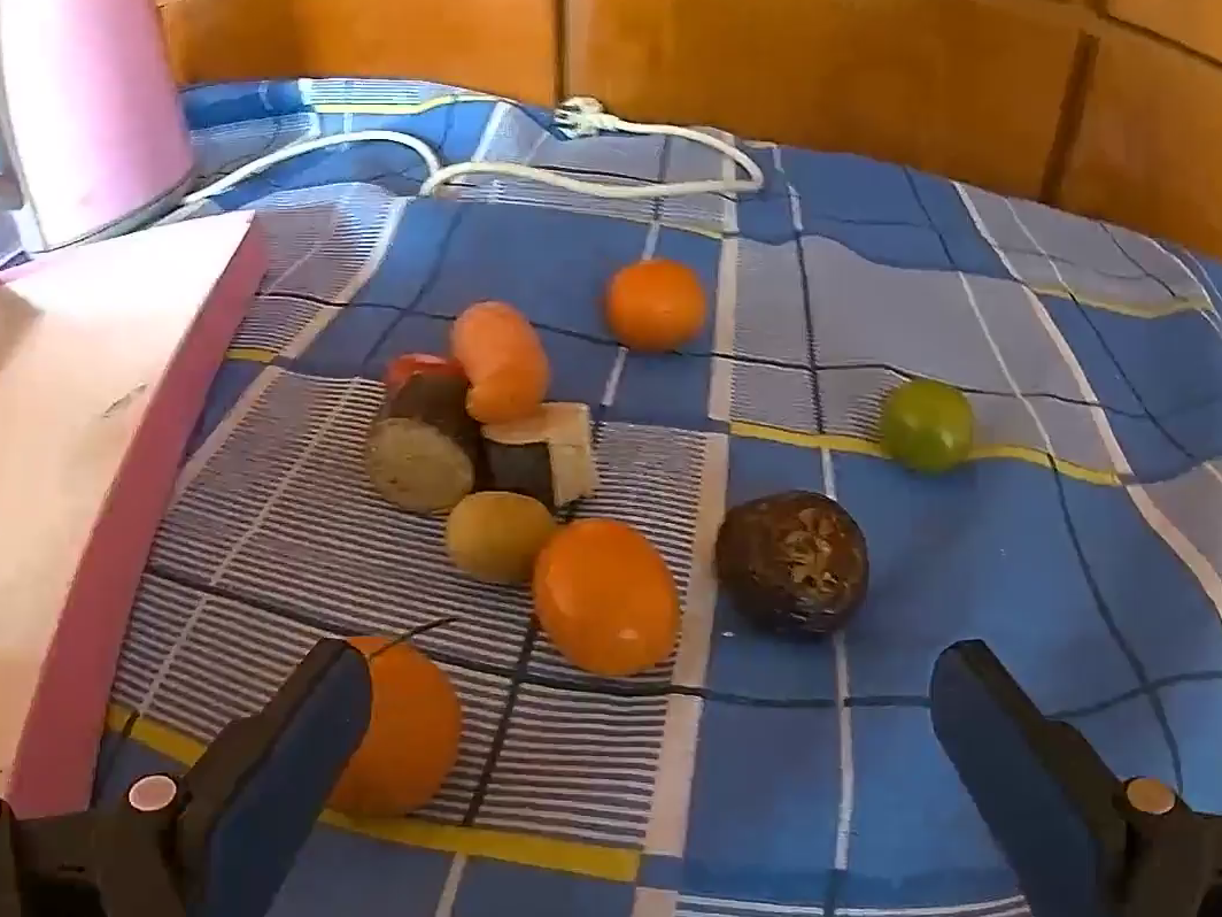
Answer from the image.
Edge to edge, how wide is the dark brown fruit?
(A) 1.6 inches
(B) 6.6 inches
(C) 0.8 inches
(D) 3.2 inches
A
